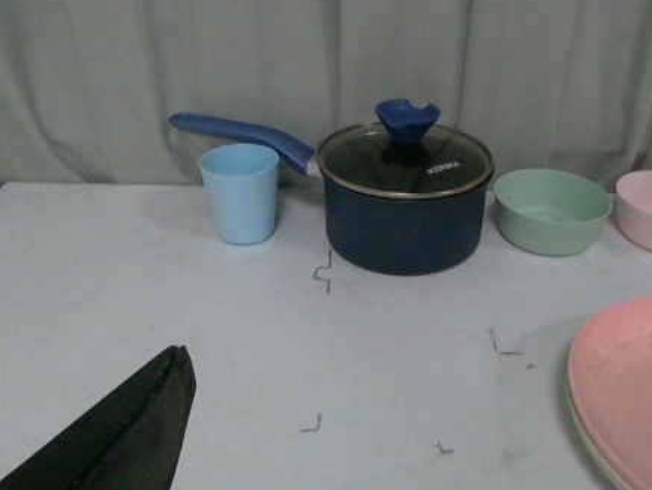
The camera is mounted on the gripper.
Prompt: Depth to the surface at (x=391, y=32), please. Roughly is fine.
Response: Depth: 57 cm.

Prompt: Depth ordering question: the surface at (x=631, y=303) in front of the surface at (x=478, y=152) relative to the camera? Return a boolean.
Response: true

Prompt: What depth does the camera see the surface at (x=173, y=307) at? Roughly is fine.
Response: Its depth is about 54 cm.

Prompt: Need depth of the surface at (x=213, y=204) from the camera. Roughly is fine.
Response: 60 cm from the camera.

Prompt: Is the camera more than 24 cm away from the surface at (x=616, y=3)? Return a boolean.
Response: true

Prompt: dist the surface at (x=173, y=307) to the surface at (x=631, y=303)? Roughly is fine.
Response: Close to 38 cm.

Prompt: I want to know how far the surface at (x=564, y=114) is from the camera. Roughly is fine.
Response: Close to 62 cm.

